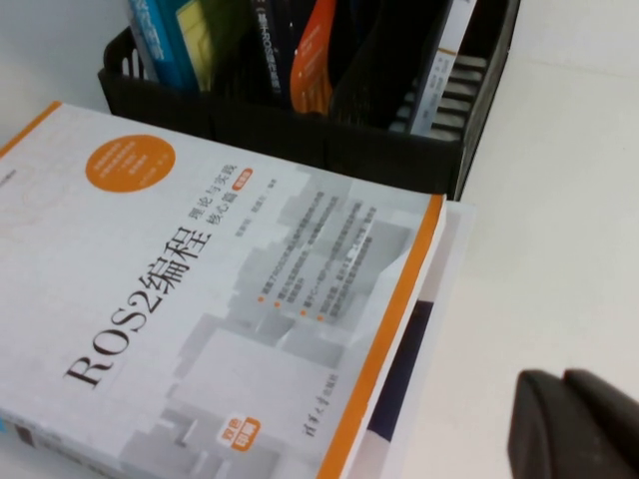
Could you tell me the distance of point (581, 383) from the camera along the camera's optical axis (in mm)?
108

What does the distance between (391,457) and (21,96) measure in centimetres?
45.2

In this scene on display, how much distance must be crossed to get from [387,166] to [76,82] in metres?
0.325

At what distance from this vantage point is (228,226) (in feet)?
1.047

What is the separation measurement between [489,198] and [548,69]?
0.182 m

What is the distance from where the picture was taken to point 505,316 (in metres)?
0.380

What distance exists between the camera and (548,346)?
1.200 feet

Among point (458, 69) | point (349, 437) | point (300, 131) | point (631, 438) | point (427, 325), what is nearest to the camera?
point (631, 438)

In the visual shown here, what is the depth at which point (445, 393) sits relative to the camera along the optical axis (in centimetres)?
34.7

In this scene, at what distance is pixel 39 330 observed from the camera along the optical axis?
27.8cm

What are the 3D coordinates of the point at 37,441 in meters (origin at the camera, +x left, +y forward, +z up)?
(0.124, 0.271, -0.084)

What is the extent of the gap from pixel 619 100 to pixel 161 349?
17.56 inches

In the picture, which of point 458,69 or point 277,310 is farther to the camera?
point 458,69

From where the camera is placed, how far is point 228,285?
0.963 ft

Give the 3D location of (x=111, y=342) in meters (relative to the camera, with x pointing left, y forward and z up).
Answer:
(0.092, 0.273, -0.041)

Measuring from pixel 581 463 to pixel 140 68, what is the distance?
408 mm

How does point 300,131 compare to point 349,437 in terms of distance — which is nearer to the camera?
point 349,437

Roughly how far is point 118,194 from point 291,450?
6.94 inches

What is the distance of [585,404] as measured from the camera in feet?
0.325

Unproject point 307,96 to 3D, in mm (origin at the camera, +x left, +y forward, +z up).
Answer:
(8, 437, 113)

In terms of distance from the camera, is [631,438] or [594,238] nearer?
[631,438]

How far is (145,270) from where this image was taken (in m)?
0.300

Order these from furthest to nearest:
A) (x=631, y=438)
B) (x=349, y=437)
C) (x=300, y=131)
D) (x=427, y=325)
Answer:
(x=300, y=131), (x=427, y=325), (x=349, y=437), (x=631, y=438)
